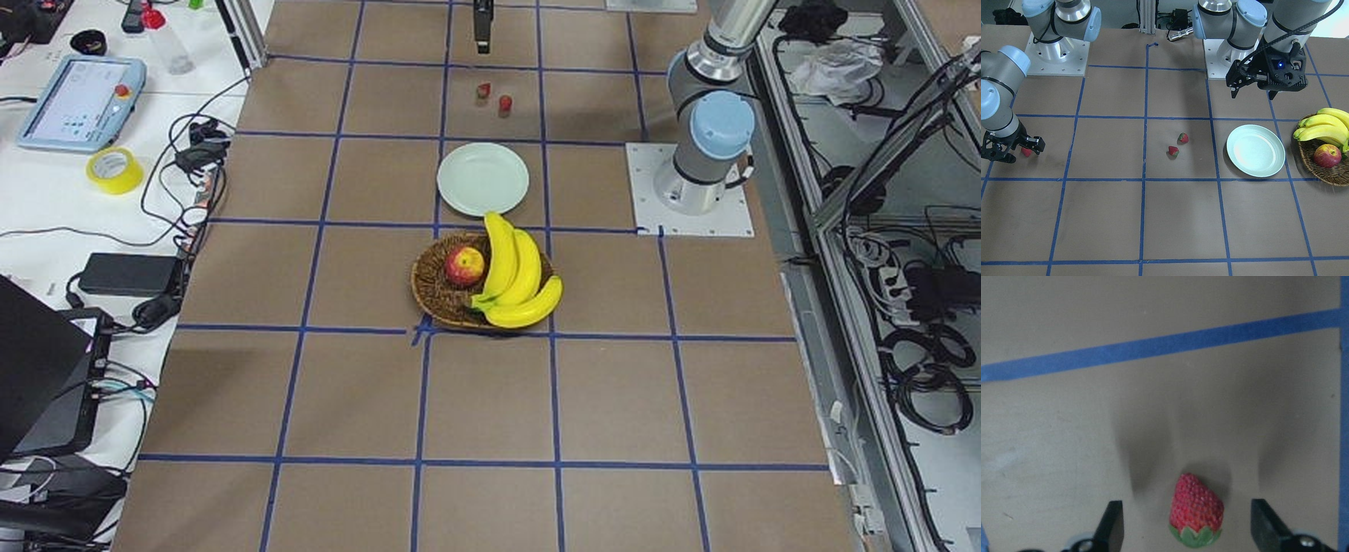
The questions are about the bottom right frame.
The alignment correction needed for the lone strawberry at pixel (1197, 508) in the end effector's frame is 0.5 cm to the right and 0.8 cm up.
